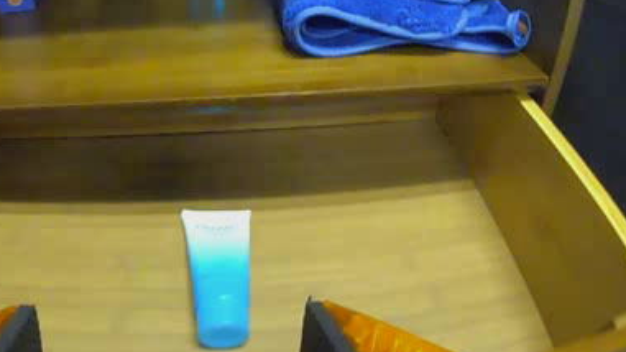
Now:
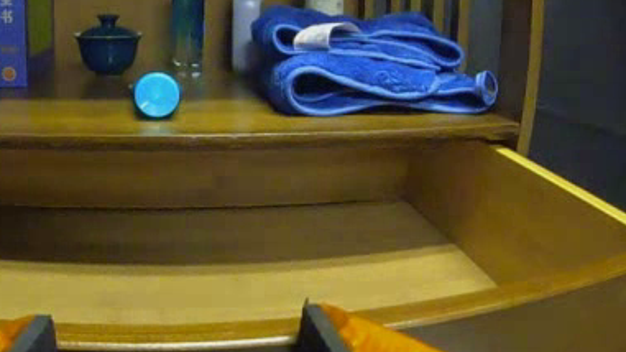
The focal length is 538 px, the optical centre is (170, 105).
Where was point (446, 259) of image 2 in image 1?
[464, 203]
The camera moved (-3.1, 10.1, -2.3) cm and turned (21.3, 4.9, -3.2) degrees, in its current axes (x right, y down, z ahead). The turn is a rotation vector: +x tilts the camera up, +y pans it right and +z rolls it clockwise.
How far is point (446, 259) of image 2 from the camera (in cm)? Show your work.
Match in image 1: (464, 203)
Lens distortion: too large to triangulate
Estimated depth ~ 38.7 cm
